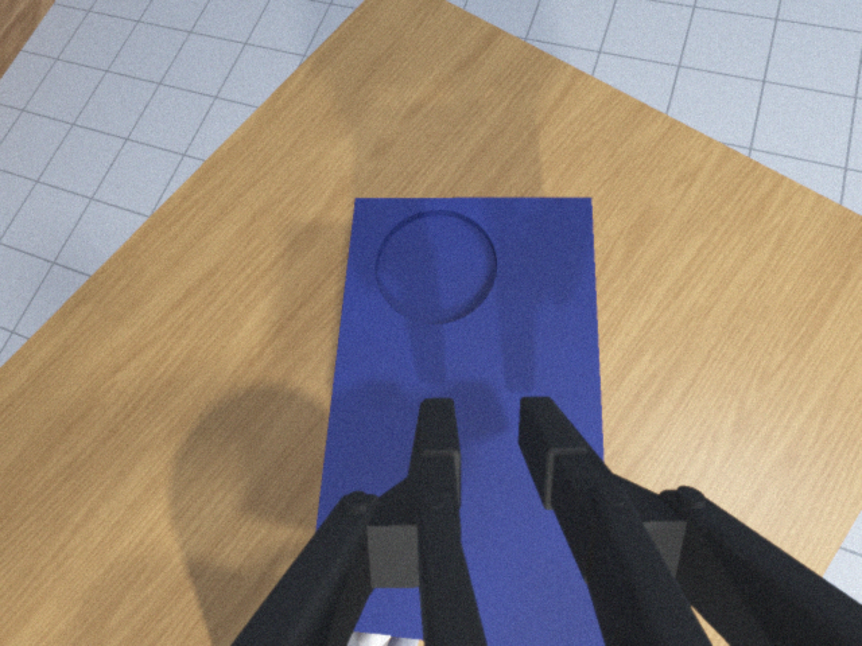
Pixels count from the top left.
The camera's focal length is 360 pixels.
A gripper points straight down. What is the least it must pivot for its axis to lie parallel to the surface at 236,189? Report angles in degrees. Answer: 90 deg.
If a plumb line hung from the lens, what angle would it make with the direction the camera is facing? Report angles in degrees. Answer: 14 deg.
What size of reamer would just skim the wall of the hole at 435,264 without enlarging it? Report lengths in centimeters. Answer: 5.1 centimetres.
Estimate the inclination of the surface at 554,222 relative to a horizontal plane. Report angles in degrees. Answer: 0 deg.
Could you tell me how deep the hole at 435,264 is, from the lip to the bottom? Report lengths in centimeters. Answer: 0.5 centimetres.
